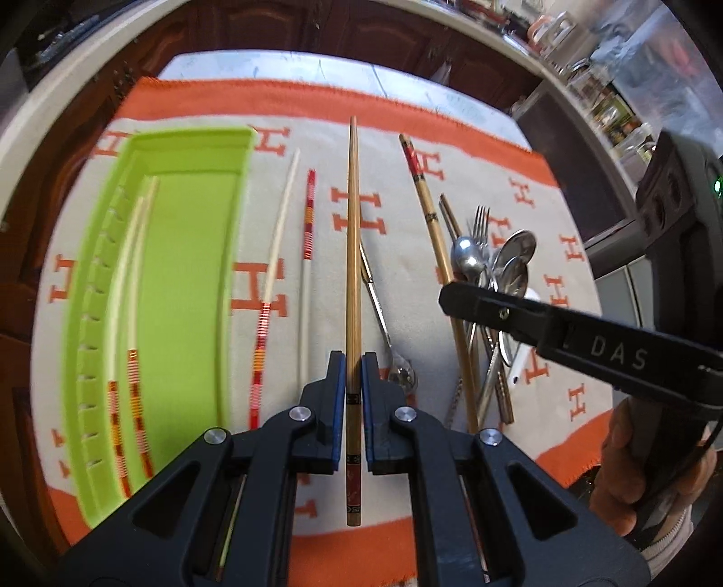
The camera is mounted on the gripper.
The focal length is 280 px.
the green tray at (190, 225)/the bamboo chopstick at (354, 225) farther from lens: green tray
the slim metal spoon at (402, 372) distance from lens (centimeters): 19.9
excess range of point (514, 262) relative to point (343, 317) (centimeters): 4.6
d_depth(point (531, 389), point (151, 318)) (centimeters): 7.0
